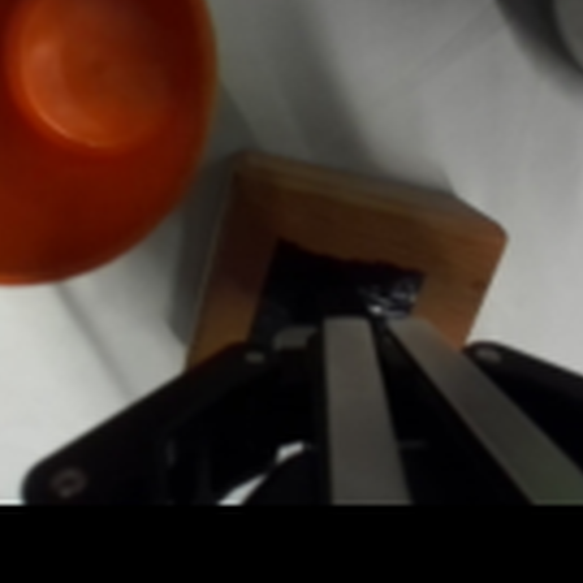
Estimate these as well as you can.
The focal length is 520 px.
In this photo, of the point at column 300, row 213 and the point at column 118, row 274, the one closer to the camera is the point at column 300, row 213.
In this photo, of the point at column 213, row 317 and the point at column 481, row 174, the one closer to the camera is the point at column 213, row 317.
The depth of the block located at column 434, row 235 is 17.0 centimetres.
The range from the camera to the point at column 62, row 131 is 16.6 centimetres.
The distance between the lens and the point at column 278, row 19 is 17.2 centimetres.
